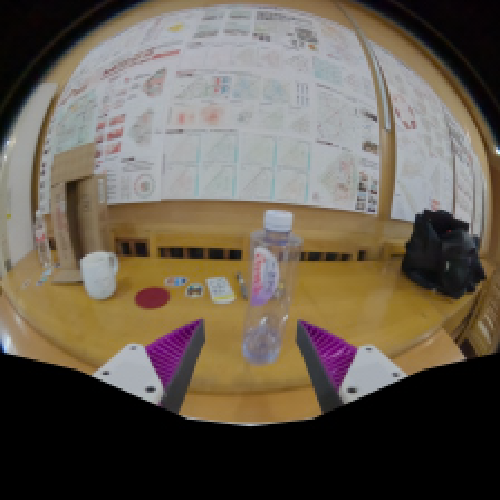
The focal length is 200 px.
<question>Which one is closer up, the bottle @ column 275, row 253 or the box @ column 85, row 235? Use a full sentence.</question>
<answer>Of the bottle @ column 275, row 253 and the box @ column 85, row 235, the lower depth value goes to the bottle.</answer>
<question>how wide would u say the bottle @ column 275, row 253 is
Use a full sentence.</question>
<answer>To fit around the bottle @ column 275, row 253, the fingers should spread 4.8 cm.</answer>
